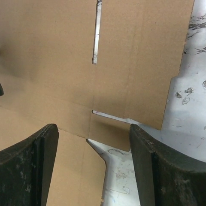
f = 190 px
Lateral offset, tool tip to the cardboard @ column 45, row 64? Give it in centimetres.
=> Probably 4.8 centimetres left.
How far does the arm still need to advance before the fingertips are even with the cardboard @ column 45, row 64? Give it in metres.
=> Estimated 0.068 metres.
